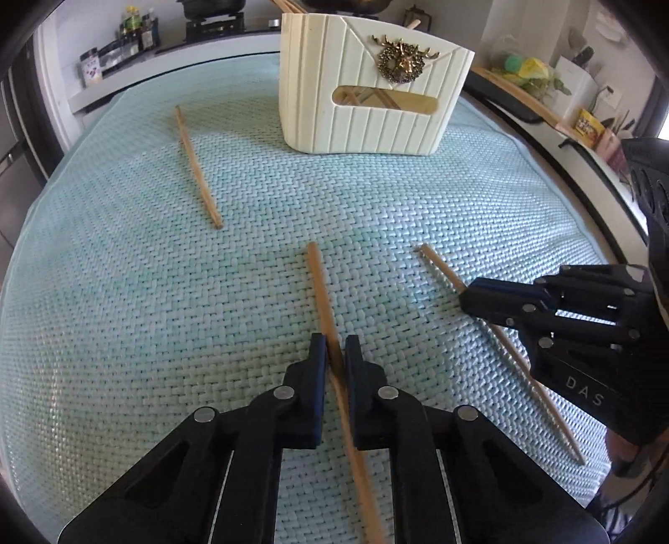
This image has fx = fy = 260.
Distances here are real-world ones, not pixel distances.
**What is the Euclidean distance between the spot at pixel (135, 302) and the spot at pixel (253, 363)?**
It's about 8.5 cm.

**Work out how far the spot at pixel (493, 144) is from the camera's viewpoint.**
Maybe 28.3 cm.

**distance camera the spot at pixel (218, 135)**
Estimated at 21.3 cm.

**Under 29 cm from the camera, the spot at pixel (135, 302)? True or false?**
true

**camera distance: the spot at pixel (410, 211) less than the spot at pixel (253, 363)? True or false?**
false

